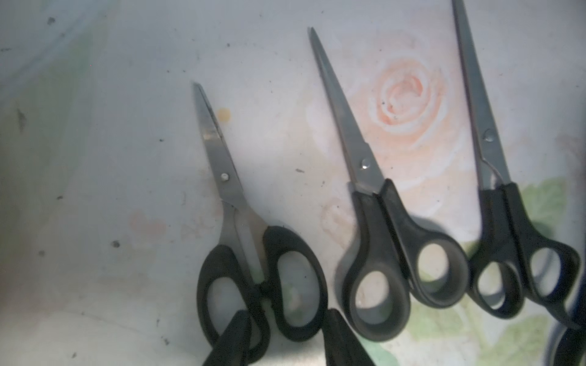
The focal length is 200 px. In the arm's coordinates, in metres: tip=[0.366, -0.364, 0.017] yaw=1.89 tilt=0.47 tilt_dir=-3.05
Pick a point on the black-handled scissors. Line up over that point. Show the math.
Black-handled scissors: pixel (393, 239)
Spot straight below the gripper: (287, 310)
Offset right in the image: about 0.050 m
Offset up in the image: about 0.030 m
Image right, in the arm's axes = (cos(yaw), sin(yaw)) = (cos(1.89), sin(1.89)) = (-0.314, 0.949)
Image up, in the arm's axes = (-sin(yaw), cos(yaw)) = (-0.949, -0.314)
Move = offset right * image right + offset up * image up = 0.050 * (-0.314, 0.949) + 0.030 * (-0.949, -0.314) = (-0.044, 0.038) m
Target = tip + move = (0.366, -0.364) + (-0.044, 0.038) = (0.322, -0.326) m
Distance to move = sqrt((-0.044)^2 + 0.038^2) = 0.058 m
Lined up before moving (within 0.02 m)? 0.058 >= 0.02, so no
